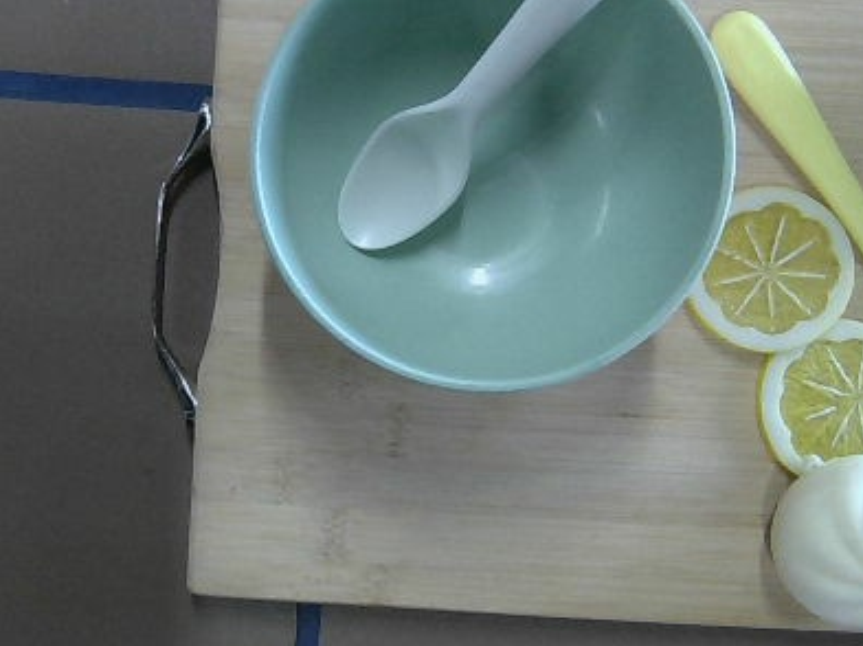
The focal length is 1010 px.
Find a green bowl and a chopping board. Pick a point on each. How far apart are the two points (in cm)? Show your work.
Green bowl: at (583, 229), depth ~ 33.0 cm
Chopping board: at (611, 493), depth ~ 36.1 cm
Offset across the image ~ 9.2 cm
Depth offset = 36.1 - 33.0 = 3.1 cm
Distance = sqrt(offset across the image**2 + depth offset**2) = sqrt(9.2**2 + 3.1**2) = 9.7 cm
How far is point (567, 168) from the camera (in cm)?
33.6
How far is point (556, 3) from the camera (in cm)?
28.8
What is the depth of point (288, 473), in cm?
36.0
